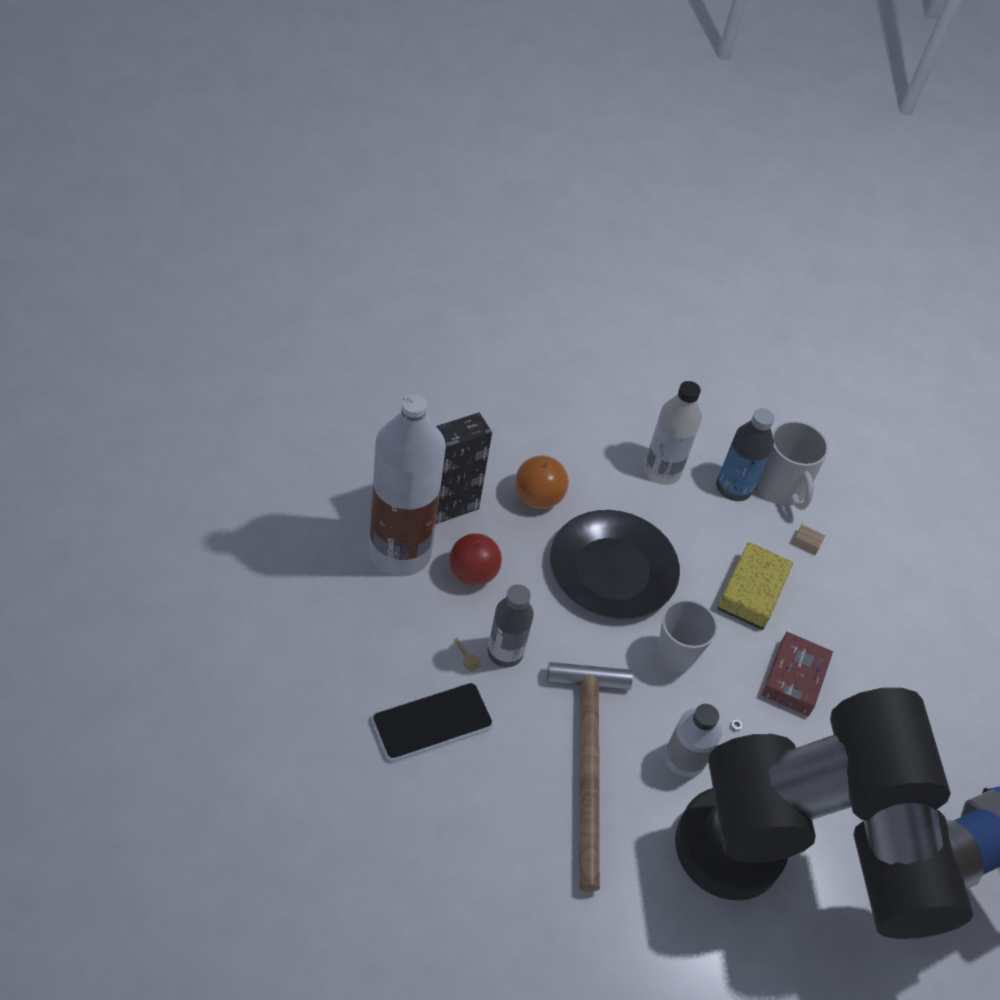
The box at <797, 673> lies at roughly 5.7 feet from the camera.
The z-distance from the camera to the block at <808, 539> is 6.2 feet.
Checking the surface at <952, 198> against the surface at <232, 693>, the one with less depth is the surface at <232, 693>.
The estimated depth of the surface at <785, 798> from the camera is 4.7 feet.
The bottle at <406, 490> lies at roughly 5.4 feet from the camera.
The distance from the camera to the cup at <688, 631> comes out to 5.8 feet.
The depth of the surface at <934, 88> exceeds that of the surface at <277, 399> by 2.3 feet.
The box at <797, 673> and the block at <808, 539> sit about 0.8 feet from each other.
